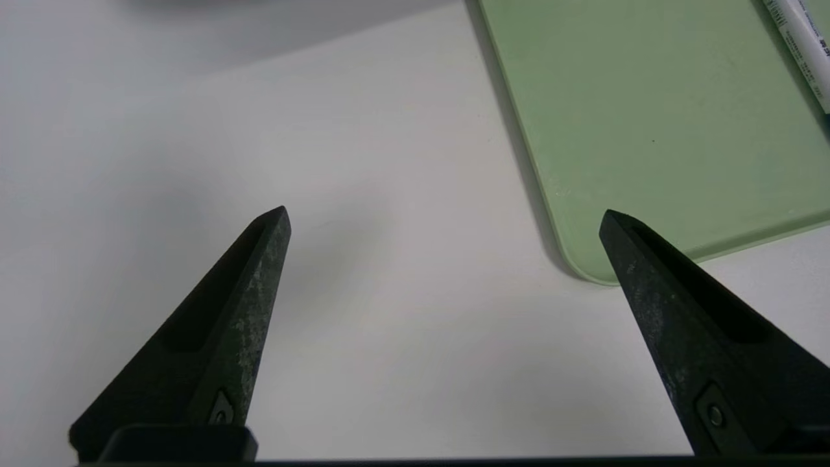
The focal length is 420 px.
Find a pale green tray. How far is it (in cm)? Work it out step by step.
Pixel: (670, 112)
Opposite edges: (528, 149), (797, 70)
Size in the image = √((797 − 528)² + (149 − 70)²) = 280 px
Physical size ≈ 19.7 cm
Distance = focal length × physical size / size in the image = 420 × 19.7 / 280 = 29.6 cm
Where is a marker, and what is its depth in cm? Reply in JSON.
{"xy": [788, 23], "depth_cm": 28.1}
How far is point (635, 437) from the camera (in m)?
0.273
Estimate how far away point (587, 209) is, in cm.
28.6
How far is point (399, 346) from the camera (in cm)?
28.4
